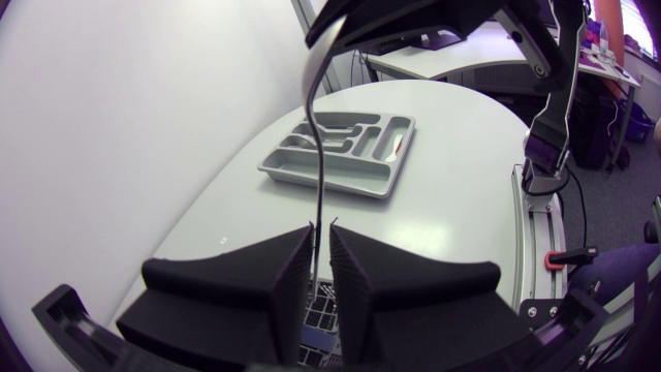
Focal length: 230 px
(1) Tell me which of the spot at [353, 96] and the spot at [428, 190] sits nearer to the lens.
Solution: The spot at [428, 190].
(2) What's the length of the vector from the spot at [193, 40] to the spot at [478, 295]?
Solution: 92.6 centimeters.
(3) Would you say the spot at [193, 40] is behind the spot at [478, 295], depth-wise, from the camera's view?
Solution: Yes.
(4) Judging by depth only, is the spot at [496, 246] nearer to the viewer than the spot at [311, 154]?
Solution: Yes.
(5) Find the depth of the spot at [491, 135].
Solution: 47.5 centimeters.
(6) Can you estimate how far the spot at [496, 246] is from the spot at [311, 154]?
Solution: 46.7 centimeters.
